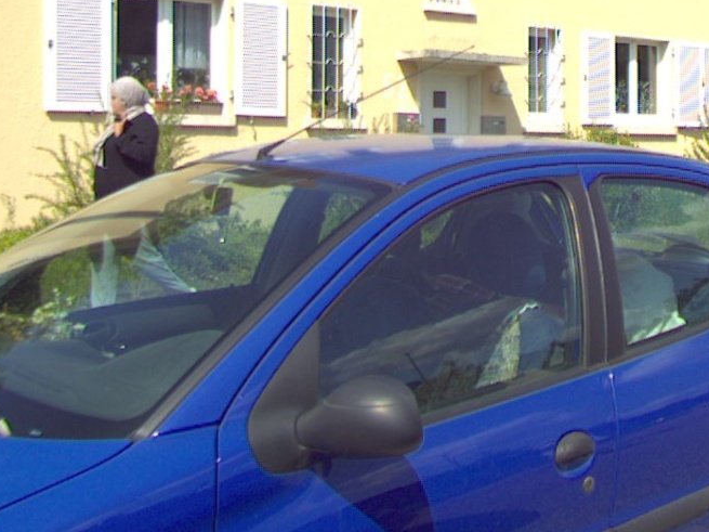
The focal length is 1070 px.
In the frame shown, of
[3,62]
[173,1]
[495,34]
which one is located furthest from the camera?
[495,34]

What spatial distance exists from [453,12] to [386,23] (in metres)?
1.06

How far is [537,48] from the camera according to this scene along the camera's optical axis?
14.7 metres

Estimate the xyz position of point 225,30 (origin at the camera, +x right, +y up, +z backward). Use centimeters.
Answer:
(-146, 257, -1214)

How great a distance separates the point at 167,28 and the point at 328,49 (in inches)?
92.9

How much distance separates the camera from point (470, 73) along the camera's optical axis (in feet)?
46.6

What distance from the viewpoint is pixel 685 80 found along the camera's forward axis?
1649 cm

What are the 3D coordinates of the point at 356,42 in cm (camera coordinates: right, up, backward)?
(3, 265, -1313)

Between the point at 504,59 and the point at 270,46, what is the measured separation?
3.17 metres

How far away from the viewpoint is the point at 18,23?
1083 cm

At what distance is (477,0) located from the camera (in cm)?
1407

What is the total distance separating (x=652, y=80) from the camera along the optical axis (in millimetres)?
16729

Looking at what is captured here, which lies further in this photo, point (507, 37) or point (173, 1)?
point (507, 37)

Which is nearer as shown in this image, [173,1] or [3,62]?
[3,62]

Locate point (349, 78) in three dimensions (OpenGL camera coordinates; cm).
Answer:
(-7, 224, -1329)

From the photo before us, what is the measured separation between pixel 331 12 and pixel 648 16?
5.71 m

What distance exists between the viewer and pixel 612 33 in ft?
50.9

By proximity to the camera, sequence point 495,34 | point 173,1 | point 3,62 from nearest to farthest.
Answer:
1. point 3,62
2. point 173,1
3. point 495,34

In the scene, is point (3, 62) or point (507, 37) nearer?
point (3, 62)

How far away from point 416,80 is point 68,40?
4.53 m

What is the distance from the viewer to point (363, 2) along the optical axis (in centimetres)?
1305

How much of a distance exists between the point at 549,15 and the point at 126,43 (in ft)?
19.2

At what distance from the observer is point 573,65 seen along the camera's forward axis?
49.9 ft
